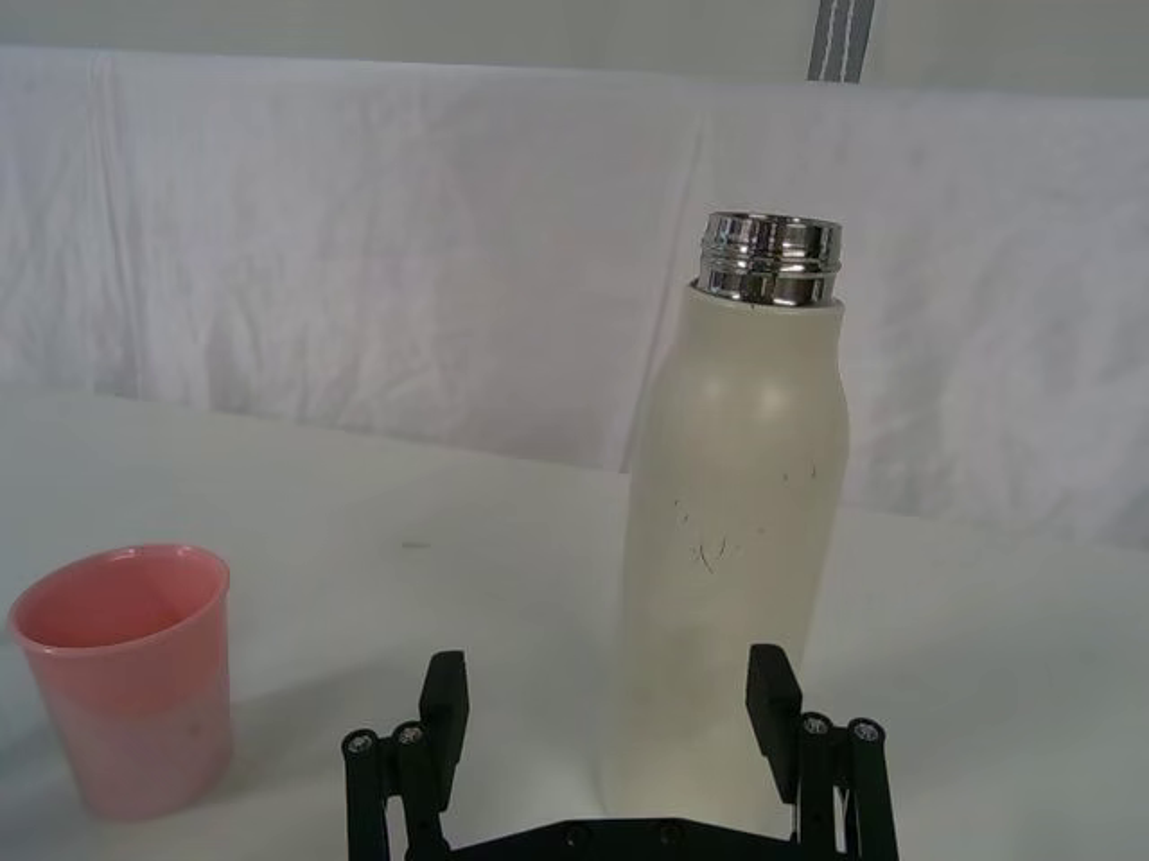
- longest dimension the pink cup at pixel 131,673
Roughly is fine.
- about 10 centimetres
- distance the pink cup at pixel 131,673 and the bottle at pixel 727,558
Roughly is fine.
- about 20 centimetres
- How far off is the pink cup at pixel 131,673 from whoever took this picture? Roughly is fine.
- about 23 centimetres
